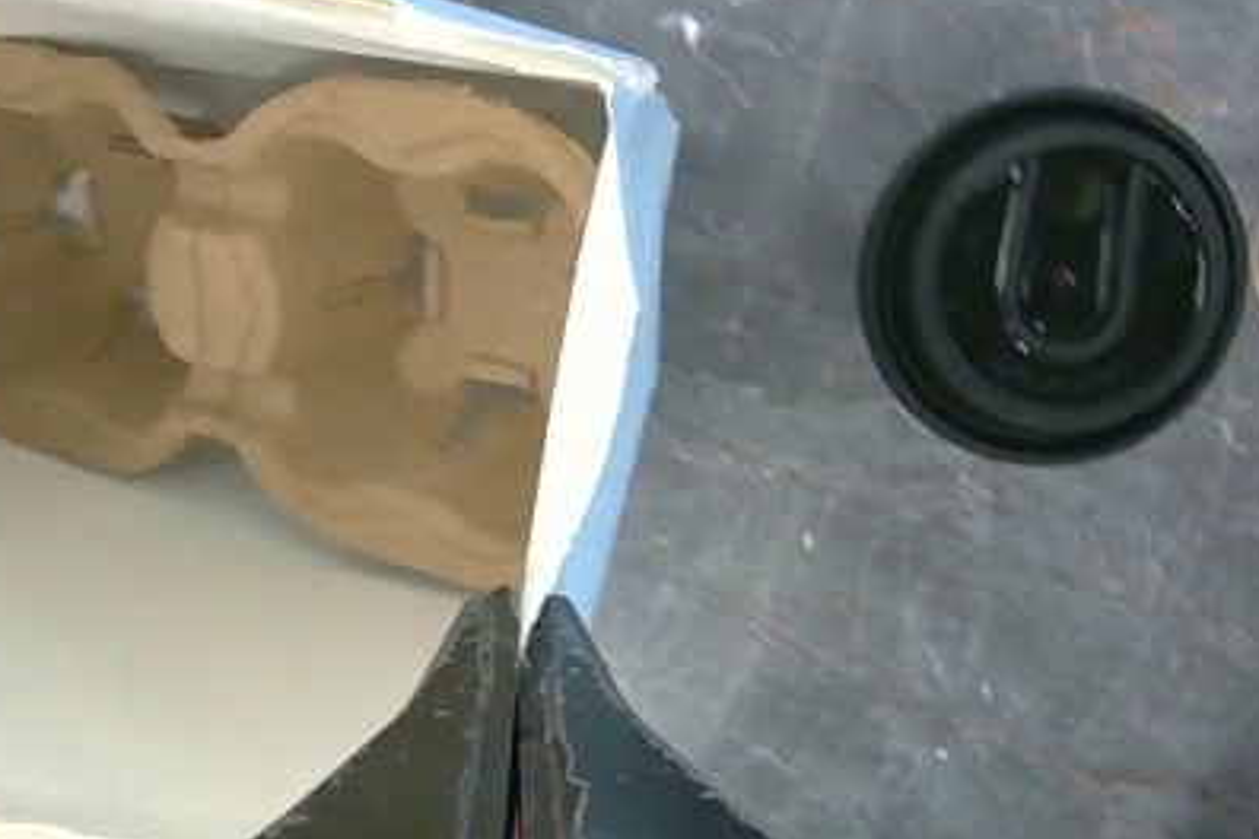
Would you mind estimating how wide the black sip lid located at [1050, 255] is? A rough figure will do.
9cm
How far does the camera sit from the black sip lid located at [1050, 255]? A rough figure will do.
31cm
